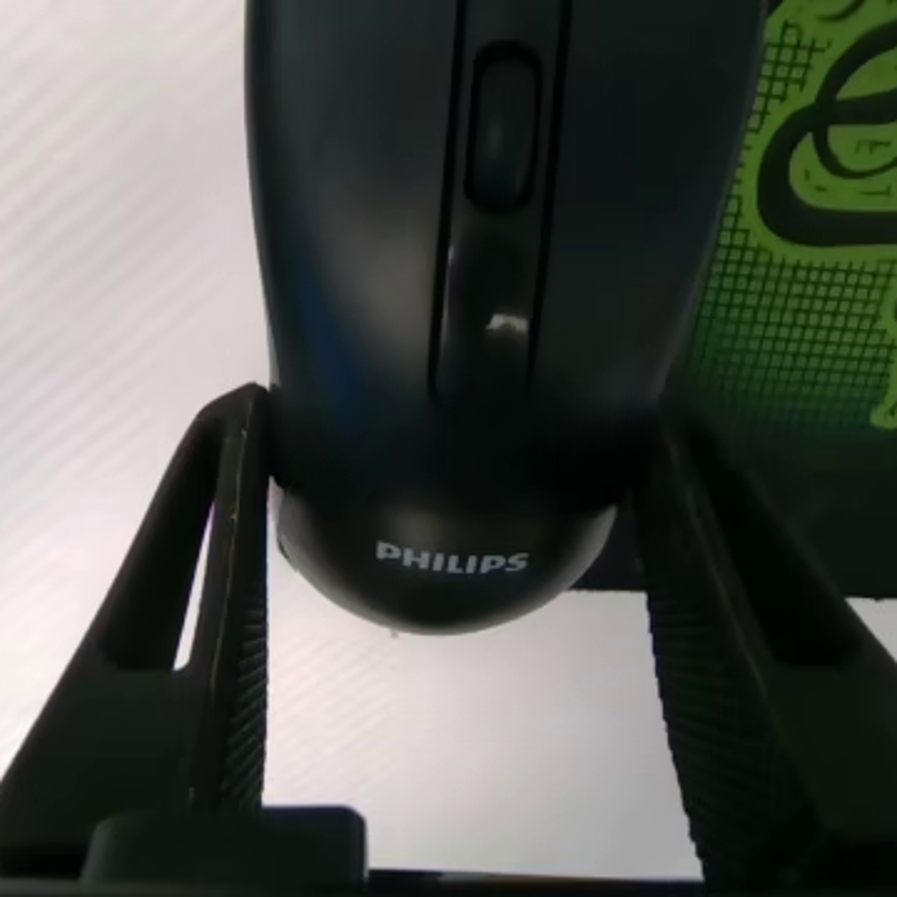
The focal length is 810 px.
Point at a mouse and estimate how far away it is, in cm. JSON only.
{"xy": [492, 138], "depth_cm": 8.5}
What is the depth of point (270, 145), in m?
0.091
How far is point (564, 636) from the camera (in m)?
0.234
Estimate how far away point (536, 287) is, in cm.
9.2
